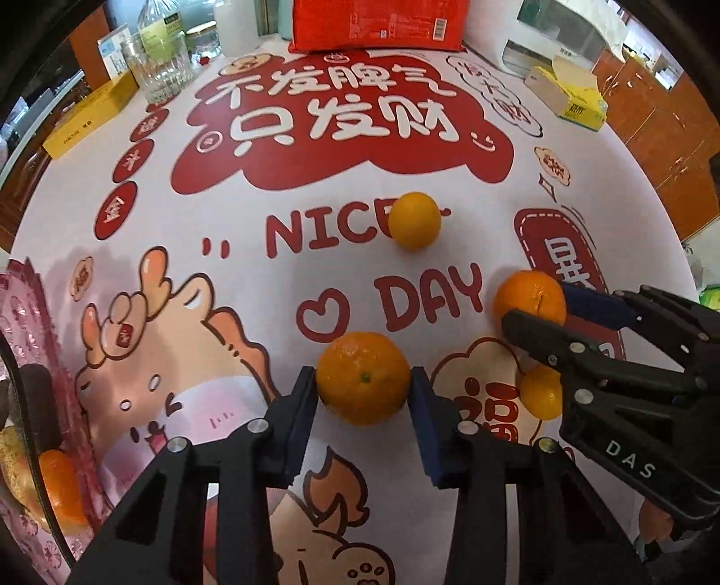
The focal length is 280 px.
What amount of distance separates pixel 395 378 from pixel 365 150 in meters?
0.17

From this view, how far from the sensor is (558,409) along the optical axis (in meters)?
0.12

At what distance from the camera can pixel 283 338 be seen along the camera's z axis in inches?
5.67

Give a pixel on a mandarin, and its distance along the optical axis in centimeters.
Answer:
[363,377], 9.8 centimeters

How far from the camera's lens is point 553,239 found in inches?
7.17

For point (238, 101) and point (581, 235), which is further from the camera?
point (238, 101)

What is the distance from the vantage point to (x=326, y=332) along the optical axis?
0.482 ft

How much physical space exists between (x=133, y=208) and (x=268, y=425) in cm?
21.8

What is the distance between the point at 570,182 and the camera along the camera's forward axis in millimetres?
212

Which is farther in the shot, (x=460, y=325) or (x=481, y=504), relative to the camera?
(x=460, y=325)

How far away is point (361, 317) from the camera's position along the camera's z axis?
15.1cm

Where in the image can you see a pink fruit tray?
(27, 360)

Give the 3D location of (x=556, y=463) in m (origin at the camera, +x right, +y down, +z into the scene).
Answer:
(0.056, 0.045, 0.054)

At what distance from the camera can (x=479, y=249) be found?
0.17 metres

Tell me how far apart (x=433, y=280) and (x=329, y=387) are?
9.4 centimetres

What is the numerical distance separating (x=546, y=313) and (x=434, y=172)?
0.438ft

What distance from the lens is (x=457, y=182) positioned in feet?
0.62

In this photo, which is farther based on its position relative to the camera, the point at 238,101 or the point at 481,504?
the point at 238,101

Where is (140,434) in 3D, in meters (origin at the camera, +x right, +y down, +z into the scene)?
(-0.135, 0.080, 0.117)
